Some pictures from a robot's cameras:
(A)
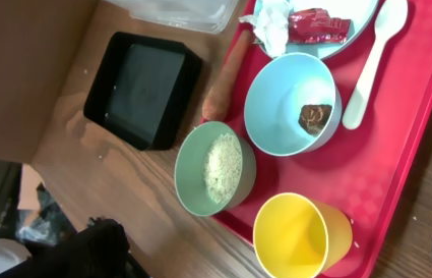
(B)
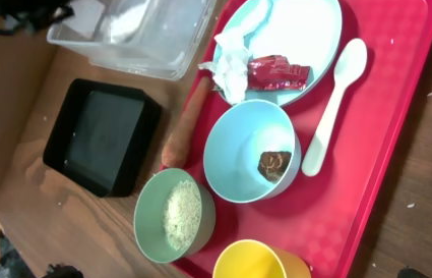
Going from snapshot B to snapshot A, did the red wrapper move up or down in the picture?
Up
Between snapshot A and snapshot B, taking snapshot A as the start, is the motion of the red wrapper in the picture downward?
Yes
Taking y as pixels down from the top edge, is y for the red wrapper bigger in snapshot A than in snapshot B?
No
